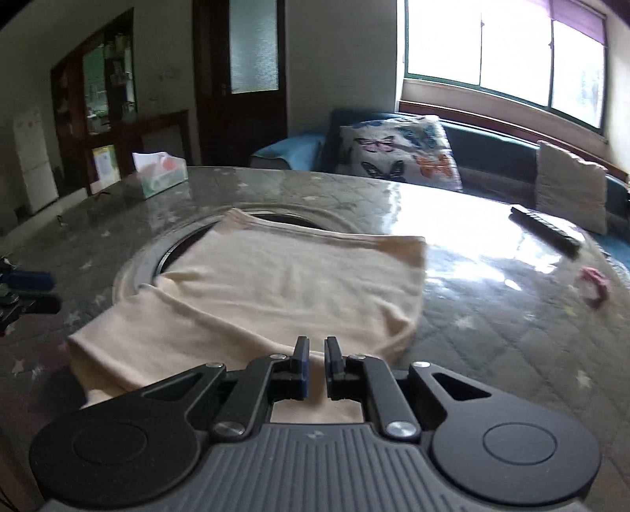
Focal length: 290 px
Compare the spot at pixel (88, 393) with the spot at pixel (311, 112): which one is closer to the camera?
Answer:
The spot at pixel (88, 393).
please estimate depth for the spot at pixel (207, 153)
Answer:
2.35 meters.
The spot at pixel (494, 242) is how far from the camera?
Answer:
0.37 meters.
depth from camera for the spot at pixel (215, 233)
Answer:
0.38 meters.
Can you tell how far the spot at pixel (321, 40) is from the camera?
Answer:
1.52 meters.
